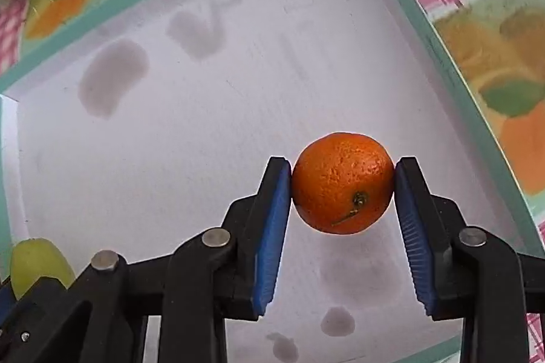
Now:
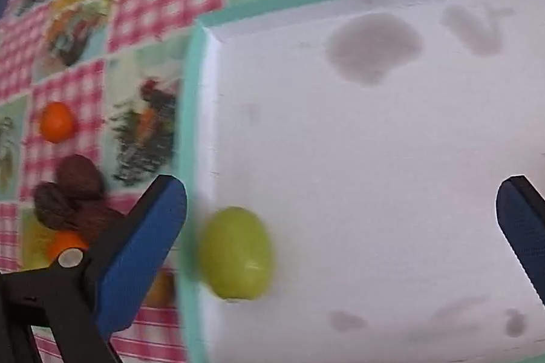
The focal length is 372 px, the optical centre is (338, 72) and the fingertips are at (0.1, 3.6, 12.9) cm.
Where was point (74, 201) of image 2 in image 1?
out of view
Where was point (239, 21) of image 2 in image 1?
[20, 80]
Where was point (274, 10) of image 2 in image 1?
[40, 62]
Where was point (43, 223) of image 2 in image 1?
out of view
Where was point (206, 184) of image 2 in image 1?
[23, 232]
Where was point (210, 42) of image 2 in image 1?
[6, 105]
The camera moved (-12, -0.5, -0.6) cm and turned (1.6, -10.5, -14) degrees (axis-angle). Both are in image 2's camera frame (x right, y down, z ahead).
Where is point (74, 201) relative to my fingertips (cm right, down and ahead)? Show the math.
Match in image 1: out of view, so can't triangulate
Depth ~ 20.5 cm
Right of the camera ~ -18.9 cm
Down from the camera ~ 9.2 cm
Offset = (right, down, depth) - fingertips = (-18.9, 9.2, 20.5) - (0.1, 3.6, 12.9) = (-19.0, 5.6, 7.6) cm
Is that point where the fingertips would close? no
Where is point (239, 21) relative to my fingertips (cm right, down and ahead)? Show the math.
Match in image 1: (20, 80)
Lens distortion: too large to triangulate
Depth ~ 23.9 cm
Right of the camera ~ -6.6 cm
Down from the camera ~ -3.4 cm
Offset = (right, down, depth) - fingertips = (-6.6, -3.4, 23.9) - (0.1, 3.6, 12.9) = (-6.7, -7.0, 11.0) cm
Is that point where the fingertips would close? no
